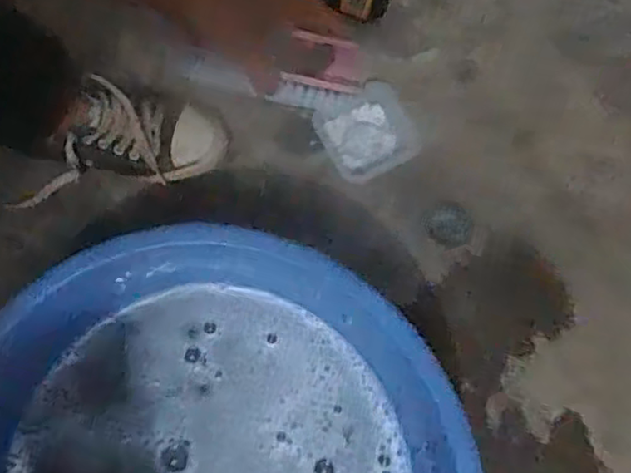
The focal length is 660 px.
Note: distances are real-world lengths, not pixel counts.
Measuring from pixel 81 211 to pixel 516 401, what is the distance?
44.2cm

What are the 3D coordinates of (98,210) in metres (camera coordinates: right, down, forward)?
(-0.220, -0.026, 0.643)

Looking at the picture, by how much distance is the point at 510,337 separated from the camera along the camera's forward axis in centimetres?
63.1

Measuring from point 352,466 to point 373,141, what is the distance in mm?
300

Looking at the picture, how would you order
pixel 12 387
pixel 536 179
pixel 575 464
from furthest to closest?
1. pixel 536 179
2. pixel 575 464
3. pixel 12 387

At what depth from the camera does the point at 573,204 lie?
26.61 inches

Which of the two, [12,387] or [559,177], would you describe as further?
[559,177]

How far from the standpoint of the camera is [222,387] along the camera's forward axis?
56.1 centimetres

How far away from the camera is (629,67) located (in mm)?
716

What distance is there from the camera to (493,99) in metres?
0.697

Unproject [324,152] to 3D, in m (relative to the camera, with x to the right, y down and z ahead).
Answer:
(0.007, -0.086, 0.662)

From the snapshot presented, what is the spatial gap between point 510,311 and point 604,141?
0.211 metres

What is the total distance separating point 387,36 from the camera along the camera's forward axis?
0.689 metres

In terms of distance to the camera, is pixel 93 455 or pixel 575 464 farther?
pixel 575 464

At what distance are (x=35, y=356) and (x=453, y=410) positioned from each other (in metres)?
0.333

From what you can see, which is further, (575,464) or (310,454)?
(575,464)

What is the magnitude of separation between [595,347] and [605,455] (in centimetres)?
8.9

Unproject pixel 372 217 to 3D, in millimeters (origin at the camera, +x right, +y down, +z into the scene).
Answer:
(53, -20, 660)

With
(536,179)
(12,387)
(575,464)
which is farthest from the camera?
(536,179)

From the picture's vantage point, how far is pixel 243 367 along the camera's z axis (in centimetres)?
56.5

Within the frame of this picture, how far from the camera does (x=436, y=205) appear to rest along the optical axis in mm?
660

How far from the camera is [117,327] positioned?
0.554m

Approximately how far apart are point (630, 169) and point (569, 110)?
3.22 inches
